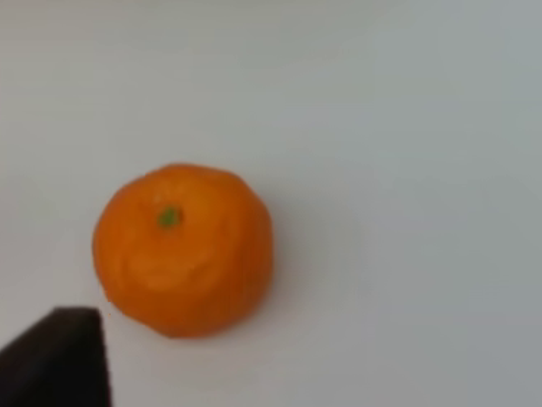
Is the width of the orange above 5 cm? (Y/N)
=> Y
